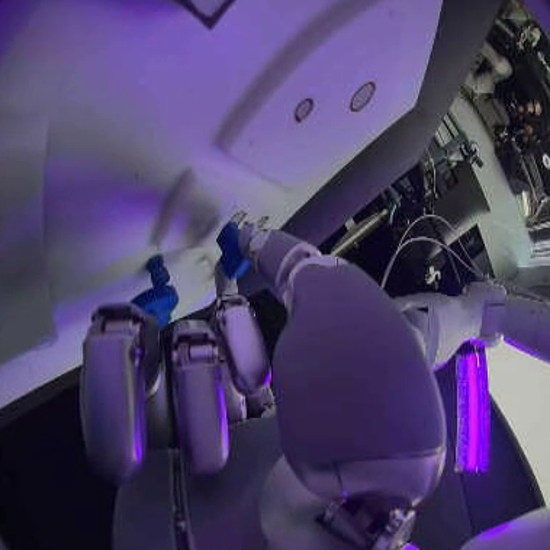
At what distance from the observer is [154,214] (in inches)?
3.84

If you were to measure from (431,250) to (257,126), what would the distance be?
1530 mm

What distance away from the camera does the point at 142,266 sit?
0.125 meters

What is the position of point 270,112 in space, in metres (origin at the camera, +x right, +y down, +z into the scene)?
(-0.002, -0.064, 0.086)

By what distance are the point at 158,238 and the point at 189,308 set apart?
7.61 inches

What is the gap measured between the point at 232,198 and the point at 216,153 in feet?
0.119

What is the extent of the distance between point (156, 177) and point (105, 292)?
0.085 meters

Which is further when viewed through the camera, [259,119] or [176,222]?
[176,222]

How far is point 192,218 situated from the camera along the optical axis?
0.116 meters

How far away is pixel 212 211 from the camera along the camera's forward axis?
0.407 feet

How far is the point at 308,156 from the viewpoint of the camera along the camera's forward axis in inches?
5.58

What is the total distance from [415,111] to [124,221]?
0.297 metres

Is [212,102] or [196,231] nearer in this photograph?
[212,102]

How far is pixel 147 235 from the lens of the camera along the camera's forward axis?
106mm

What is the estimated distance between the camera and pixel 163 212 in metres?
0.101

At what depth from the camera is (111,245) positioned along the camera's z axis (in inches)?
3.46

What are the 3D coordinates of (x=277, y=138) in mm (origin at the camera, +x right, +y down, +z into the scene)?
(1, -64, 105)

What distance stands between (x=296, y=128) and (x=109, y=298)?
16.2cm

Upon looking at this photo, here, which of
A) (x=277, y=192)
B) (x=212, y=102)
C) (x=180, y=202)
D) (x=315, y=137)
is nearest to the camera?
(x=212, y=102)

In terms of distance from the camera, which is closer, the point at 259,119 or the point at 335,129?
the point at 259,119

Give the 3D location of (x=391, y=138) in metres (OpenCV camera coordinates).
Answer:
(0.150, -0.148, 0.210)

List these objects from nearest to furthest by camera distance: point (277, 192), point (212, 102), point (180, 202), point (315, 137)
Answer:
point (212, 102), point (180, 202), point (315, 137), point (277, 192)

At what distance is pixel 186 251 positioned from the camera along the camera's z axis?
0.153 m
